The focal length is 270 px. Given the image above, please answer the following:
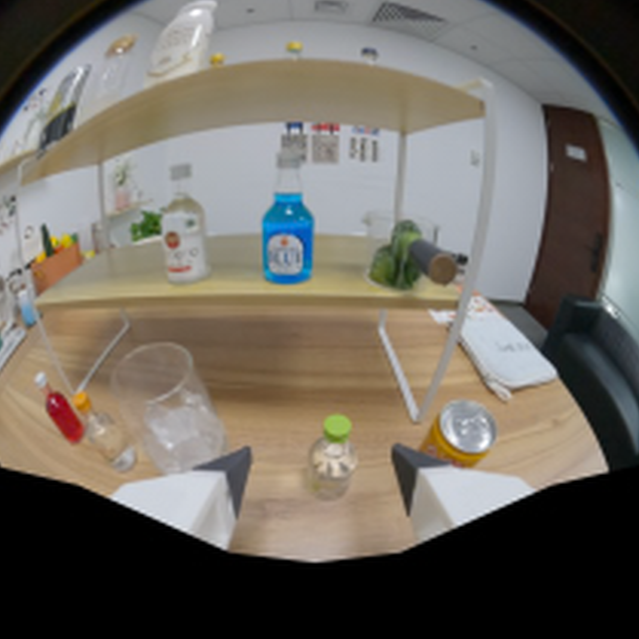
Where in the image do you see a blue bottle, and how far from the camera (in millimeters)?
(288, 230), 181 millimeters

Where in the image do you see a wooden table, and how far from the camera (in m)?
(279, 368), 0.355 m

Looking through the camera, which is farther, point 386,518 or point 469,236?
point 469,236

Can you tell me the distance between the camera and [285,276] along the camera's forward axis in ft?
0.645

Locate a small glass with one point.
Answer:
(108, 435)

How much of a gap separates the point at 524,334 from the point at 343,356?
2397 millimetres

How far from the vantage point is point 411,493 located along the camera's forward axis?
9.8cm

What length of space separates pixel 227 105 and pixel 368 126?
0.627 feet

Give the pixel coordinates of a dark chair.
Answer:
(603, 368)

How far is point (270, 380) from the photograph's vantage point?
33.2 centimetres

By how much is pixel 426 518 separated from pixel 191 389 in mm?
141

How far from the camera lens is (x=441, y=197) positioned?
5.994 feet

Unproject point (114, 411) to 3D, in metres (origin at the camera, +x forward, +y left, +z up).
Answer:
(0.251, 0.262, -0.117)

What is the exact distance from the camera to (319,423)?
278 mm

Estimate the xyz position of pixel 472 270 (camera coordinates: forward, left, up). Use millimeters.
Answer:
(179, -117, 38)

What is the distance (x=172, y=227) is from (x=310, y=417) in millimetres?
235

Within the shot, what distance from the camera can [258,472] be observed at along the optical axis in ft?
0.721

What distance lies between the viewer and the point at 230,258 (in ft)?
0.851

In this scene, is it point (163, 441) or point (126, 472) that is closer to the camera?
point (163, 441)

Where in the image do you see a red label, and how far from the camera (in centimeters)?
[184,240], 17.9 centimeters

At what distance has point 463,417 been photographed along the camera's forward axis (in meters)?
0.170

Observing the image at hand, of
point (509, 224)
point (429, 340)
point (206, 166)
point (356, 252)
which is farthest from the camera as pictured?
point (509, 224)

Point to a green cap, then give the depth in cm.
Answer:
[337, 426], 16.0 cm
